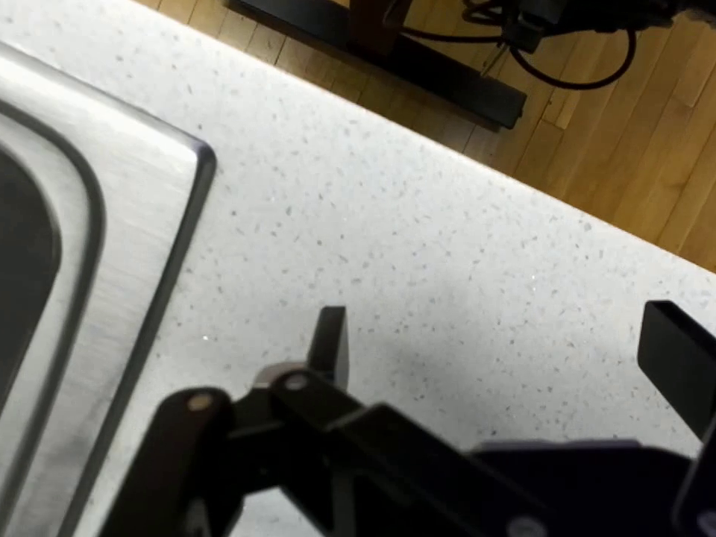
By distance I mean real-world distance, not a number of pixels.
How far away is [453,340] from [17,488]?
215mm

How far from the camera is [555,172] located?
1.11m

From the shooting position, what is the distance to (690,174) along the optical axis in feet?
3.67

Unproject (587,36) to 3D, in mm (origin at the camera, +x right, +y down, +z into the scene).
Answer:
(459, -465, 1059)

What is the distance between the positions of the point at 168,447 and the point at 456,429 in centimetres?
19.5

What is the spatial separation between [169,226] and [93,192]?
0.03 metres

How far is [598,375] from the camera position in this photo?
0.26 m

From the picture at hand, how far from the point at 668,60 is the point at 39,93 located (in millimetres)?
1201

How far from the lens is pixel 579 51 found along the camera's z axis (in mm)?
1062

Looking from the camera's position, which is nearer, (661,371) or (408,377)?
(661,371)

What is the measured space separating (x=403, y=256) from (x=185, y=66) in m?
0.13

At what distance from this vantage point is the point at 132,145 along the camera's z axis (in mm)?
238

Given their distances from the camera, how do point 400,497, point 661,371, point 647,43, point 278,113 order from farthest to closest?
point 647,43
point 278,113
point 661,371
point 400,497

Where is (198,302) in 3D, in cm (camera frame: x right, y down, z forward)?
(-7.2, 1.5, 25.3)

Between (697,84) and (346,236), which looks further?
(697,84)

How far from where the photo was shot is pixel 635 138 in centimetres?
110.4

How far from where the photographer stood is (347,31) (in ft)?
3.27

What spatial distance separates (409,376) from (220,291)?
0.10 metres

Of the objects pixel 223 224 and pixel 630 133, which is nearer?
pixel 223 224

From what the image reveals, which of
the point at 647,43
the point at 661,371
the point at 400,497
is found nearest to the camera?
the point at 400,497

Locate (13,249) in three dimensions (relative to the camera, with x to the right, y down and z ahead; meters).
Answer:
(-0.151, -0.008, 0.249)

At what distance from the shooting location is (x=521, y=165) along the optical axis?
110.5 centimetres

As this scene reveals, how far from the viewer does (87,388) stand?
25.6 centimetres
